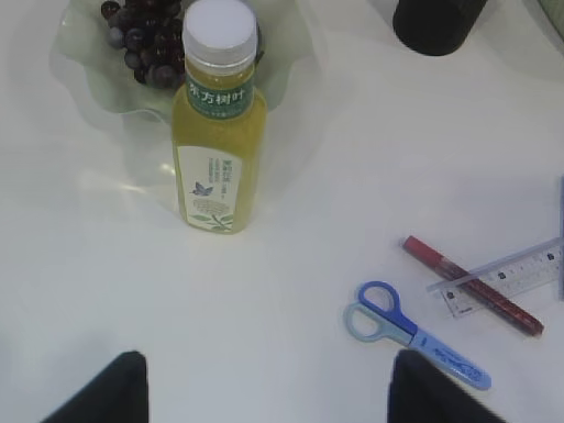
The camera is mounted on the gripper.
(1) How far ahead of the fingertips is the ruler at pixel (531, 268), measured along the gripper's pointing direction? Roughly is fine.
Solution: 33 centimetres
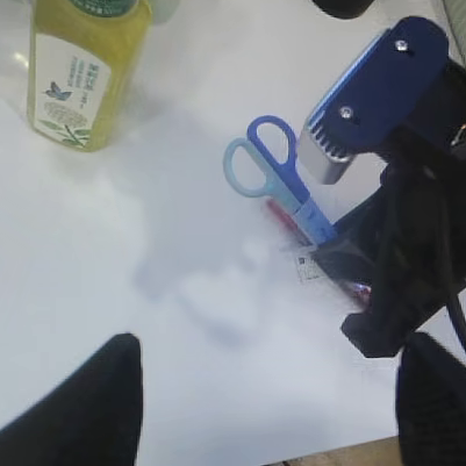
(2) How far ahead of the fingertips is the yellow bottle at pixel (93, 13), measured along the gripper's pointing direction? Roughly is fine.
Solution: 22 centimetres
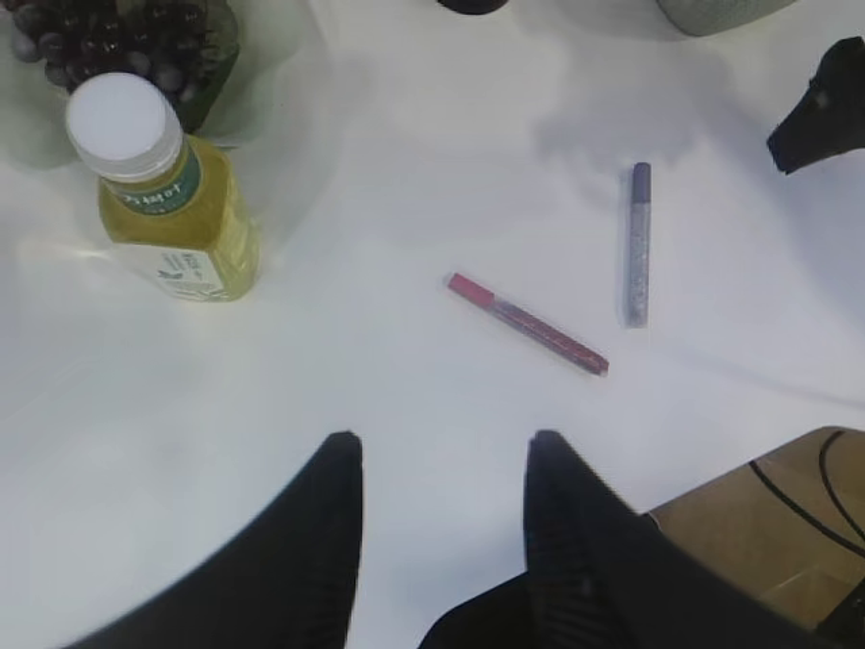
(3) How far ahead of the fingertips is the silver glitter glue pen at pixel (641, 185), measured along the gripper's pointing direction? Roughly is fine.
Solution: 41 centimetres
